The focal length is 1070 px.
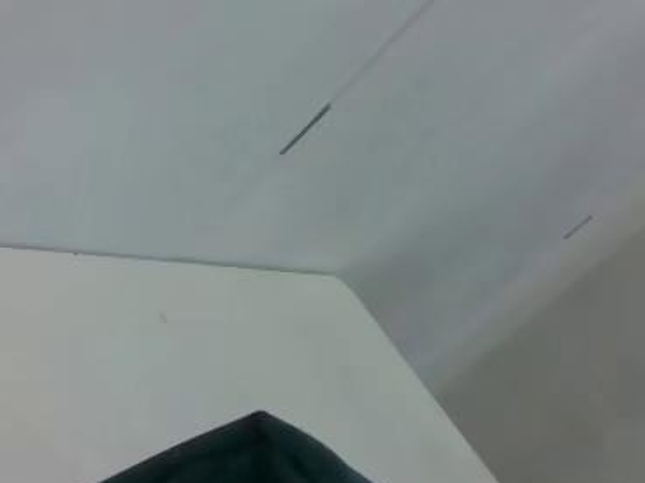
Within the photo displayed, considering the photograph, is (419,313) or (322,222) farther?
(419,313)

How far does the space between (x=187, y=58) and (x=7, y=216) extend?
12.1 centimetres

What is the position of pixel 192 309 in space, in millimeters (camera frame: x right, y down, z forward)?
(-82, 43, 671)

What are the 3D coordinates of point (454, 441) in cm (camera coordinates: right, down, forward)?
(10.6, 16.1, 85.5)

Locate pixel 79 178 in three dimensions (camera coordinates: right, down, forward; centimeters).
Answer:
(-12.4, -3.2, 54.5)

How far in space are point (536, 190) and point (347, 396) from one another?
0.366 m

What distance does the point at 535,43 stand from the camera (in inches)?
28.94

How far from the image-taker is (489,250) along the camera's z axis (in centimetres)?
110.9

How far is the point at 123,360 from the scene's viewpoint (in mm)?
571

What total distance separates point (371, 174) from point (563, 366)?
31.44 inches

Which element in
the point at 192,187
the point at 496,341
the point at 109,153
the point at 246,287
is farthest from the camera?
the point at 496,341

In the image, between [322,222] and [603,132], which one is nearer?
[322,222]

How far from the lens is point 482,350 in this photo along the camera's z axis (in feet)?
4.928

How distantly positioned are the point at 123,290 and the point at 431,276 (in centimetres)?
50.4

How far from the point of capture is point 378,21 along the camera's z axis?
594mm

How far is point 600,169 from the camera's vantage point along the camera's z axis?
1.093m

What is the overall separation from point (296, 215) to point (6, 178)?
0.924ft

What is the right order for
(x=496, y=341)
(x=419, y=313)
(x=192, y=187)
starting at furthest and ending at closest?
1. (x=496, y=341)
2. (x=419, y=313)
3. (x=192, y=187)

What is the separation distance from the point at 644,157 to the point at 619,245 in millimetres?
308

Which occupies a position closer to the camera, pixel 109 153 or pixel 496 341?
pixel 109 153

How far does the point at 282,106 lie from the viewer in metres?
0.610

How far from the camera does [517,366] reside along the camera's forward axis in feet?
4.937

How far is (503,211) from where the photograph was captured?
1.026 m
